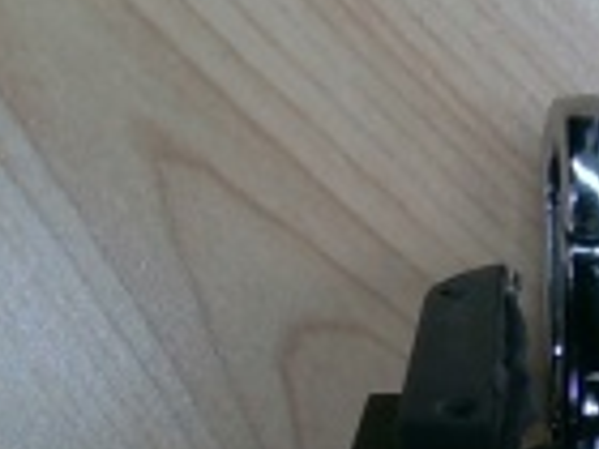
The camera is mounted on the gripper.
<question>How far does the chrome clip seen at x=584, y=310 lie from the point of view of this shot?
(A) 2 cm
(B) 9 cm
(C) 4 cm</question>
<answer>B</answer>
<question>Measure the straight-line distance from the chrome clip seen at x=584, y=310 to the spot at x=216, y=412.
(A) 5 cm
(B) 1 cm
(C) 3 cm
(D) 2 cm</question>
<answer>A</answer>
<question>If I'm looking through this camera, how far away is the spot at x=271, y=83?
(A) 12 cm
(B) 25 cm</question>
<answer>A</answer>
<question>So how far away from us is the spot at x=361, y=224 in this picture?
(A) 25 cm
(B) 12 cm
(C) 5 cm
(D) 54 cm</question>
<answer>B</answer>
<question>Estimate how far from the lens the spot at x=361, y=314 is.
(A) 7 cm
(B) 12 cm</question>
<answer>B</answer>
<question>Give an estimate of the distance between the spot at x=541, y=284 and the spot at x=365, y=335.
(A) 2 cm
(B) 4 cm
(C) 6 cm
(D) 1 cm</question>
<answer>A</answer>
